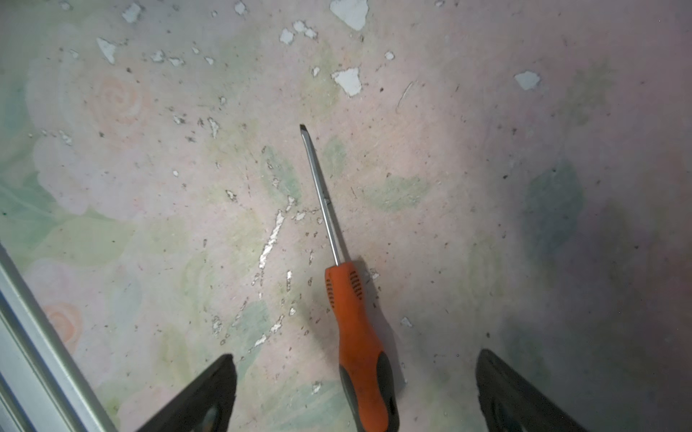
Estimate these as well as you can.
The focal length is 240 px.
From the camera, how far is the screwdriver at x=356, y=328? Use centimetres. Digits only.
12
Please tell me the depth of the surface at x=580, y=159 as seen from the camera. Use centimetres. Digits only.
13
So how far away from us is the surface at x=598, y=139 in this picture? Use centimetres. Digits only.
13
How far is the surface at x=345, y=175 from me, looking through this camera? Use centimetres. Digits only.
14
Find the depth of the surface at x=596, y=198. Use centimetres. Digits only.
13
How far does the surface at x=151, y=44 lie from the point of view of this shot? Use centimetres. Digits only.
14
